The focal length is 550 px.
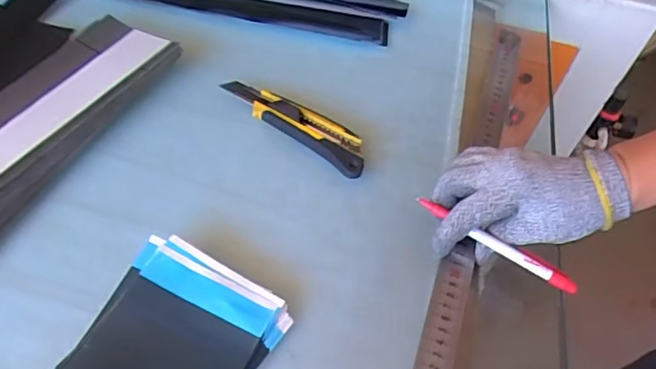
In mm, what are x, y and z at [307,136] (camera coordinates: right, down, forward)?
(-19, -45, 514)

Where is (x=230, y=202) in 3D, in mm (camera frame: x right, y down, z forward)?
(-86, 16, 484)

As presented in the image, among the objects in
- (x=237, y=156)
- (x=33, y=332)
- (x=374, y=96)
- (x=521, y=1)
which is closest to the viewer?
(x=33, y=332)

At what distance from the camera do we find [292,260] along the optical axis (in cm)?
45.1

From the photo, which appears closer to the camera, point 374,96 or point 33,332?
point 33,332

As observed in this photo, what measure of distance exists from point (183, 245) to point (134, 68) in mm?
219

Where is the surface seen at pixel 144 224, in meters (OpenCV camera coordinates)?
(-0.154, 0.033, 0.460)

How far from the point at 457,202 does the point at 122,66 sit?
1.157 feet

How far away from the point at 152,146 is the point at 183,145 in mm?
29

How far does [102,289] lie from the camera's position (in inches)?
16.54

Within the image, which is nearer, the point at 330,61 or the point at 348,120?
the point at 348,120

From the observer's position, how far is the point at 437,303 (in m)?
0.417

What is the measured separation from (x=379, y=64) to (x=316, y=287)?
0.951 ft

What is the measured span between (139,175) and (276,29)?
0.802 feet

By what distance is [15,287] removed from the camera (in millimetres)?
415

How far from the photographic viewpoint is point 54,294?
41.5 cm

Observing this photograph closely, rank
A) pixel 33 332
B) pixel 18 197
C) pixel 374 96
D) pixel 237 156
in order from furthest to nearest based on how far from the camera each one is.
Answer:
pixel 374 96 → pixel 237 156 → pixel 18 197 → pixel 33 332

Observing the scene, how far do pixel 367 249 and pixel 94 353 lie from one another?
0.219 metres

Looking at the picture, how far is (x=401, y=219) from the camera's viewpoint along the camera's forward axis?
47.7 centimetres

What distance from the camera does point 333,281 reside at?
0.443 m

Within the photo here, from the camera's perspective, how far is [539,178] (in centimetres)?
40.3

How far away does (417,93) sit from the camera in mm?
589

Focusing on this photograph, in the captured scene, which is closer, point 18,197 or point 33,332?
point 33,332
